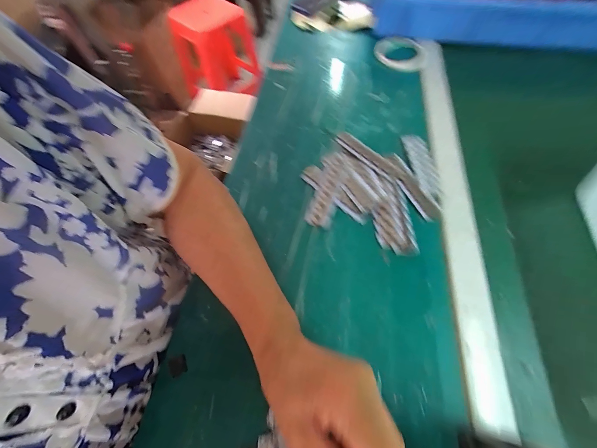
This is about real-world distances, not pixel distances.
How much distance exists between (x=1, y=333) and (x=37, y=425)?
7.3cm

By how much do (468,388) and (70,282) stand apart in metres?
0.36

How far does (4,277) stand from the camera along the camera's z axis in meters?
0.15

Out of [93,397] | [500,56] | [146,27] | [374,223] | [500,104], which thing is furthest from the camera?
[146,27]

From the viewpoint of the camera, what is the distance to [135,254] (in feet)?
0.74

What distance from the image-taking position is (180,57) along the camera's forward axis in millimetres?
1341

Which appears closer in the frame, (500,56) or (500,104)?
(500,56)

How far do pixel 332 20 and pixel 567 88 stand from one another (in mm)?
521

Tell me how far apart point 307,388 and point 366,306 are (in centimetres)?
12.0

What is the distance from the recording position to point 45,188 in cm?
15.7

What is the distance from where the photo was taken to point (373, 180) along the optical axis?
350 millimetres

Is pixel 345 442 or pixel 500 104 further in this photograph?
pixel 500 104

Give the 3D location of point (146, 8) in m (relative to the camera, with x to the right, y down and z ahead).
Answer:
(-0.764, -1.085, 1.280)

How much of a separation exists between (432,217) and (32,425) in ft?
1.32

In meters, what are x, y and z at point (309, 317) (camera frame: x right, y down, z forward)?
(0.012, 0.104, 0.280)

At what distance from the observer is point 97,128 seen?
19.1cm

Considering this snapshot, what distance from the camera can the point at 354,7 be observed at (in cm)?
60.9

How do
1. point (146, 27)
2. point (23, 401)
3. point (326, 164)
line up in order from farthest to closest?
1. point (146, 27)
2. point (326, 164)
3. point (23, 401)

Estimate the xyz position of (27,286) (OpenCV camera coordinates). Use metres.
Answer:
(-0.170, 0.039, 0.160)

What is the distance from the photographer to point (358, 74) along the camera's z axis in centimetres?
50.4

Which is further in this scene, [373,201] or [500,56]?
[500,56]

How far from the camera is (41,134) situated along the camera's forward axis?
0.522 ft
